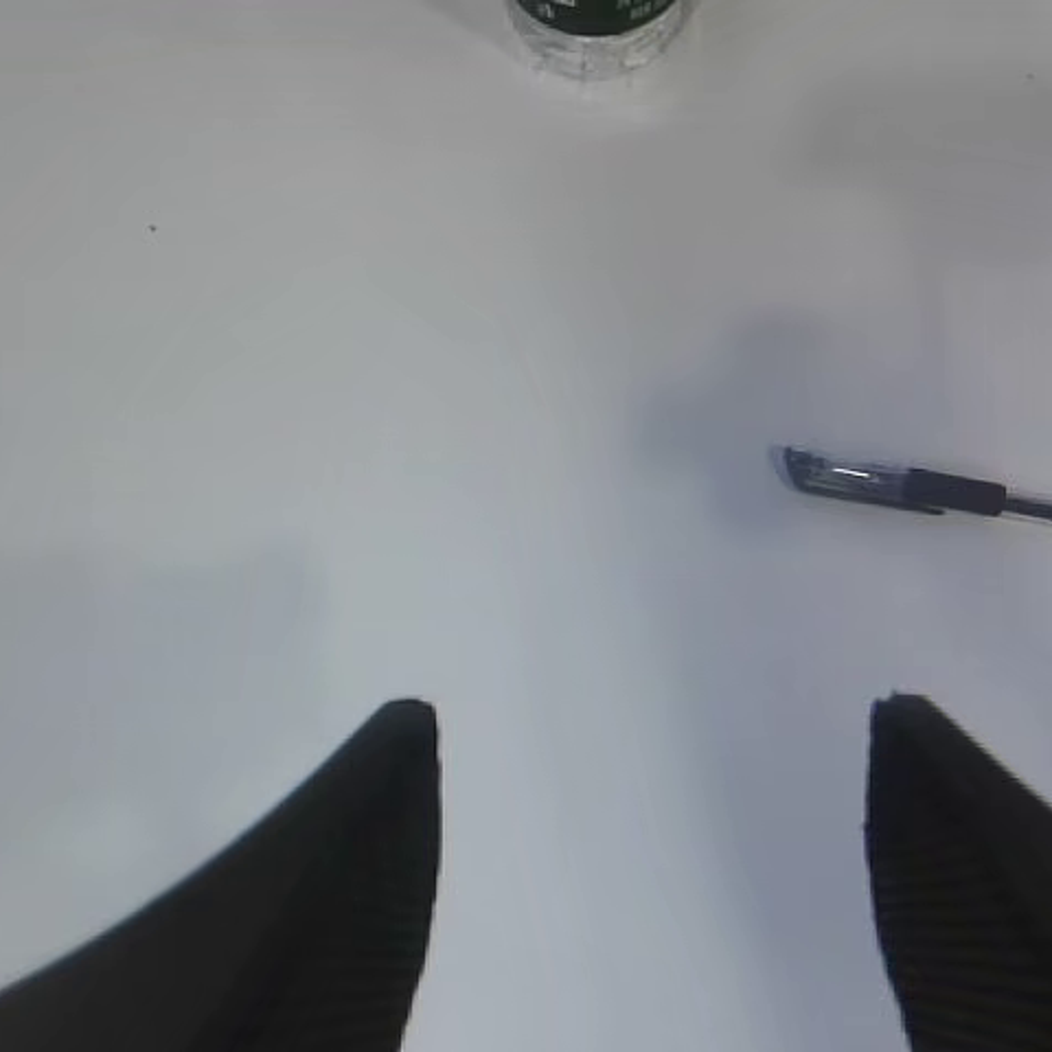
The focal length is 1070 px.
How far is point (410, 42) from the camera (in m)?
0.367
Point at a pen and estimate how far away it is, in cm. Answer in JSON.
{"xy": [923, 492], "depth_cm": 32.9}
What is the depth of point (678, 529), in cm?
33.0
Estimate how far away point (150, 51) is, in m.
0.362
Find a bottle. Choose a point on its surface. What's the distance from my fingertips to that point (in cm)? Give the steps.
Where the fingertips would meet: at (654, 773), depth ≈ 12.0 cm
Bottle: at (581, 38), depth ≈ 34.1 cm
Forward = object depth - fingertip depth = 34.1 - 12.0 = 22.1 cm
Right of the fingertips ≈ -1.9 cm
Down from the fingertips ≈ -17.4 cm
Distance = sqrt(forward^2 + right^2 + down^2) = sqrt(22.1^2 + (-1.9)^2 + (-17.4)^2) = 28.2 cm
